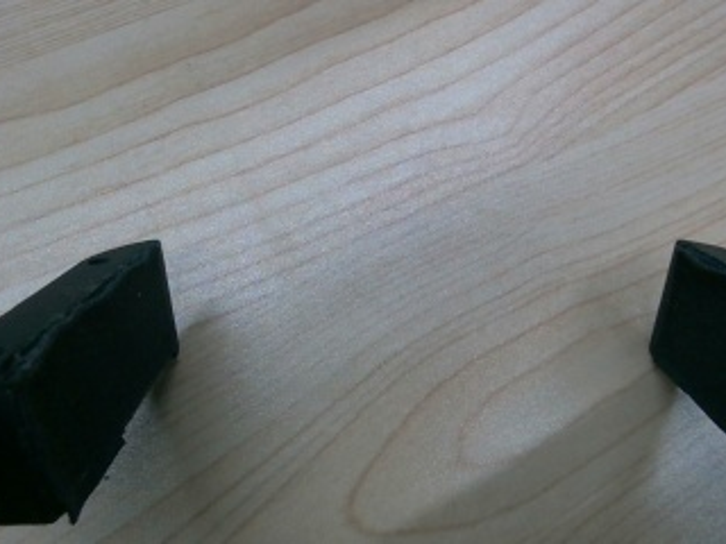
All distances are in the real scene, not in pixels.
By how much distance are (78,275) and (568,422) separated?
0.290 ft

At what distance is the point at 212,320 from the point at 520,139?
8.2 cm

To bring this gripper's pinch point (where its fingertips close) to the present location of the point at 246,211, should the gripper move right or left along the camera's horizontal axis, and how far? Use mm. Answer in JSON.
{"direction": "left", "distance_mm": 40}

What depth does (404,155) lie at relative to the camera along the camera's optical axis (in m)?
0.12

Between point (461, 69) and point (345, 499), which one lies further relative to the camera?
point (461, 69)

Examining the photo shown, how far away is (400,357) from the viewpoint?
0.323 feet

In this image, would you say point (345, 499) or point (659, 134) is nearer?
point (345, 499)

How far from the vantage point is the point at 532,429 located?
0.305 ft

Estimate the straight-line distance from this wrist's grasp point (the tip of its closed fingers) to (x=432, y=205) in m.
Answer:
0.02

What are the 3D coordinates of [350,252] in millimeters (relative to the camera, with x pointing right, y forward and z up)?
(-3, 107, 4)

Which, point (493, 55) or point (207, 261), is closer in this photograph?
point (207, 261)

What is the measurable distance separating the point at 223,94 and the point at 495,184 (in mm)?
70

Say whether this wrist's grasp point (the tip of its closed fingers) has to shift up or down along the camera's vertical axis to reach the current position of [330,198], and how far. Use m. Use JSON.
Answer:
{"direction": "up", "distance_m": 0.019}

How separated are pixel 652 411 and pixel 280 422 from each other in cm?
7.2

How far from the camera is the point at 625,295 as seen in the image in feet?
0.34

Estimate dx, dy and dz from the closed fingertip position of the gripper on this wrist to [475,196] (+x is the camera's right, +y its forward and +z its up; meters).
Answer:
(0.012, 0.000, 0.019)

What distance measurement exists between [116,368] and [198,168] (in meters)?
0.06

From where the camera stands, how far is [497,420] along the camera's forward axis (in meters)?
0.09

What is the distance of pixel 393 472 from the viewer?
9.0cm

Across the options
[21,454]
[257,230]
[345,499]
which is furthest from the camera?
[257,230]

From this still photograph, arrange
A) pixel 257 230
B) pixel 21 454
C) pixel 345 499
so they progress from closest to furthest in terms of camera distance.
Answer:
pixel 21 454 → pixel 345 499 → pixel 257 230

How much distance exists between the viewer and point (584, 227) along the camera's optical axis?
10.9 cm

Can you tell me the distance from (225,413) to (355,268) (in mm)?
39

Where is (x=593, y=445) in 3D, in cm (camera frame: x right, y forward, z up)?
(4.4, 9.2, -3.3)

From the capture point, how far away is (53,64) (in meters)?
0.12

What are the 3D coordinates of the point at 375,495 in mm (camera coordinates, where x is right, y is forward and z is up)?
(2, 89, -41)

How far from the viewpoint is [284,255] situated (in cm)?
10.7
